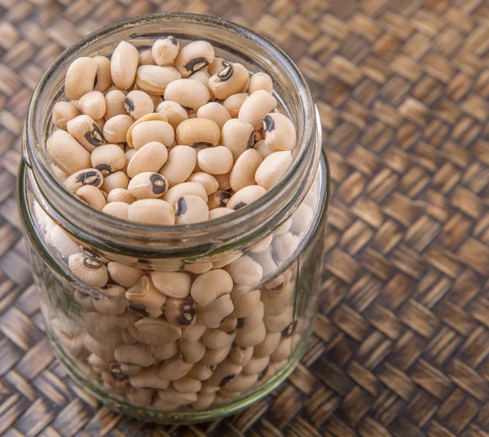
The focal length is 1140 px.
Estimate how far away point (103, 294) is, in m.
0.24
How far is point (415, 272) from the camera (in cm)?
30.6
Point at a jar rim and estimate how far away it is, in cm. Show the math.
Position in the image: (170, 231)
Endpoints: (26, 147), (317, 123)
Apparent size = sqrt((317 - 26)^2 + (147 - 123)^2) = 292 px
Physical size: about 6.0 cm
Depth = focal length * physical size / apparent size = 1140 * 6.0 / 292 = 23.4 cm
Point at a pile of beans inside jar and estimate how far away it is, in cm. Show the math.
Position in the image: (162, 187)
Endpoints: (159, 40), (195, 408)
Apparent size = sqrt((195 - 159)^2 + (408 - 40)^2) = 370 px
Physical size: about 8.0 cm
Depth = focal length * physical size / apparent size = 1140 * 8.0 / 370 = 24.6 cm
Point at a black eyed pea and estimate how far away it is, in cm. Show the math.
Position in the image: (124, 64)
Endpoints: (122, 89), (126, 42)
Apparent size = sqrt((126 - 122)^2 + (89 - 42)^2) = 47 px
Physical size: about 1.0 cm
Depth = focal length * physical size / apparent size = 1140 * 1.0 / 47 = 24.3 cm
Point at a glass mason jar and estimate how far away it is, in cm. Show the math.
Position in the image: (159, 265)
Endpoints: (172, 421), (188, 17)
Apparent size = sqrt((188 - 172)^2 + (421 - 17)^2) = 404 px
Physical size: about 8.9 cm
Depth = focal length * physical size / apparent size = 1140 * 8.9 / 404 = 25.1 cm
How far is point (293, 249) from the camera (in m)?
0.25
